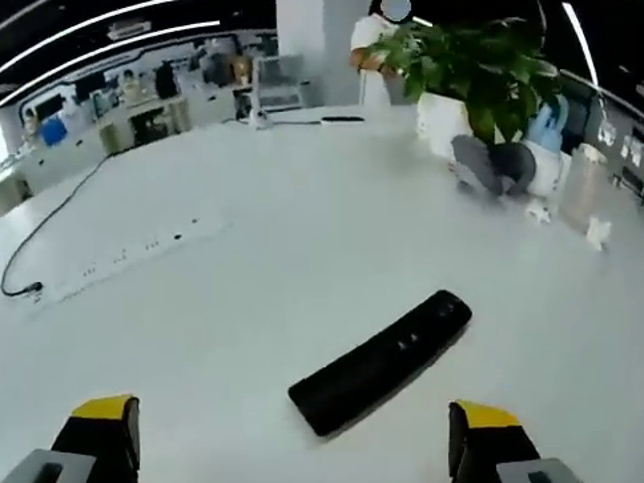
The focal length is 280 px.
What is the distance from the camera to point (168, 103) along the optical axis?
202.0cm

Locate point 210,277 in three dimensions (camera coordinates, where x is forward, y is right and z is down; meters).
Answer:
(0.241, -0.101, 0.032)

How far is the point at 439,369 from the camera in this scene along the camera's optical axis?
17.1 centimetres

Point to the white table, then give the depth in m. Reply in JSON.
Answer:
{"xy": [257, 266], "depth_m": 0.255}

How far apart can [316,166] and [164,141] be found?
20.10 inches

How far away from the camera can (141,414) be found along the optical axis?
0.13m

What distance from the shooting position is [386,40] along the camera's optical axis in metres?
0.42

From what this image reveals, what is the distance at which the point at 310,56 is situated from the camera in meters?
2.26

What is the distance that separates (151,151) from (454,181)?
0.70m

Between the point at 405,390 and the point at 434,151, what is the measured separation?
1.658 feet

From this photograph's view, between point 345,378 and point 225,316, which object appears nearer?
point 345,378

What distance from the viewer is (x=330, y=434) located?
0.449 feet

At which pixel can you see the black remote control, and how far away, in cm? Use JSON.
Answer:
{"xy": [381, 362], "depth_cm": 16.7}

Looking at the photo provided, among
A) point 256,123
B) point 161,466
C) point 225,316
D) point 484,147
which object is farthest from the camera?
point 256,123

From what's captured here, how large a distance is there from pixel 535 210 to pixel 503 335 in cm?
27.4

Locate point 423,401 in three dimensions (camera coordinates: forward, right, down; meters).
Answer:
(0.153, 0.068, 0.101)

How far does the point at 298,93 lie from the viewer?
2.19 metres

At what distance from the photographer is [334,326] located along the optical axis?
0.20m

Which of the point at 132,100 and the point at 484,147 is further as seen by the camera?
the point at 132,100
